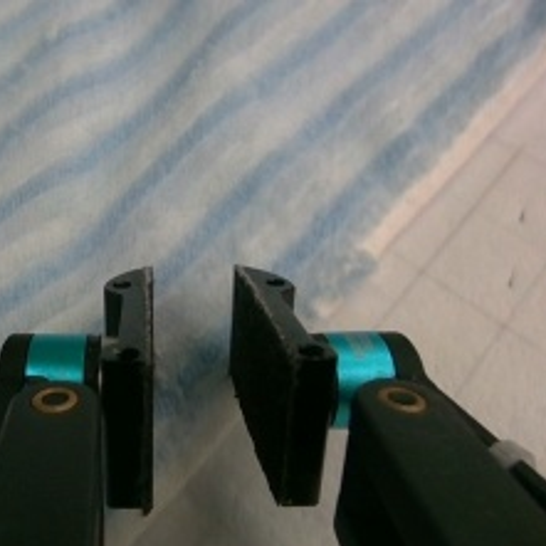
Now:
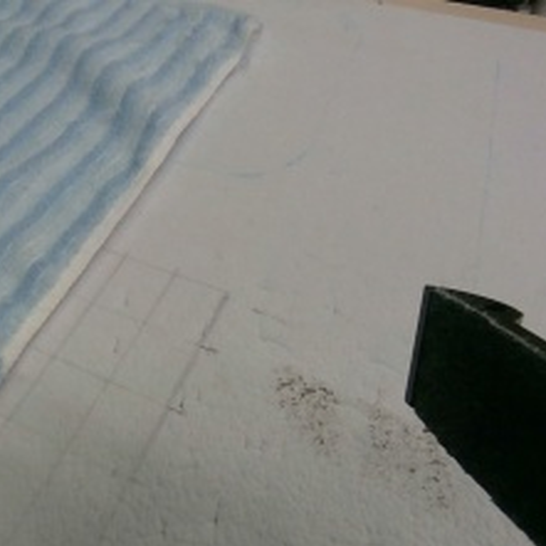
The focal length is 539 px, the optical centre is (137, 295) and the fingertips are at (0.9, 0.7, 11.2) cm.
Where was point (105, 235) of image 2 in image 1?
[499, 115]
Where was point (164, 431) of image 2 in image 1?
out of view
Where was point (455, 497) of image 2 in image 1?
out of view
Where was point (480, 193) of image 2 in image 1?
out of view
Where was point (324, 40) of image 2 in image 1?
out of view
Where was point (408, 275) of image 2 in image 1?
out of view
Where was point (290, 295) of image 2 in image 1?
out of view
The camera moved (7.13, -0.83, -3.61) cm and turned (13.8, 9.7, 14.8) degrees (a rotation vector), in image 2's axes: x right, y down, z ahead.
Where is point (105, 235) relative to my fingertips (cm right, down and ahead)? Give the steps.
Match in image 1: (499, 115)
Lens distortion: small
With the camera's turn undone = (499, 115) rotated by (-13.8, -9.7, -14.8) degrees = (330, 196)
Shift in x = 330 − 105 = 225 px
Pixels from centre = 330 − 137 = 193 px
Depth = (focal length × move right − pixels from centre × move ahead) ÷ shift = (539 × 7.13 − 193 × (-3.61)) ÷ 225 = (3843.07 − (-696.73)) ÷ 225 = 4539.8 ÷ 225 = 20.2 cm
Right of the camera = (x − centre x) × depth ÷ focal length = (105 − 137) × 20.2 ÷ 539 = -1.2 cm
Down from the camera = (y − centre y) × depth ÷ focal length = (235 − 295) × 20.2 ÷ 539 = -2.2 cm
Offset = (right, down, depth) − fingertips = (-1.2, -2.2, 20.2) − (0.9, 0.7, 11.2) = (-2.1, -2.9, 9.0) cm
Between the fingers? no
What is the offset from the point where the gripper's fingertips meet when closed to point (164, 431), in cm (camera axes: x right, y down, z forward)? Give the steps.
Match in image 1: out of view, so can't triangulate
Depth by eye ≈ 15.1 cm
Right of the camera = (x − centre x) × depth ÷ focal length = (164 − 137) × 15.1 ÷ 539 = 0.8 cm
Down from the camera = (y − centre y) × depth ÷ focal length = (431 − 295) × 15.1 ÷ 539 = 3.8 cm
Offset = (right, down, depth) − fingertips = (0.8, 3.8, 15.1) − (0.9, 0.7, 11.2) = (-0.1, 3.1, 3.9) cm
Between the fingers? no
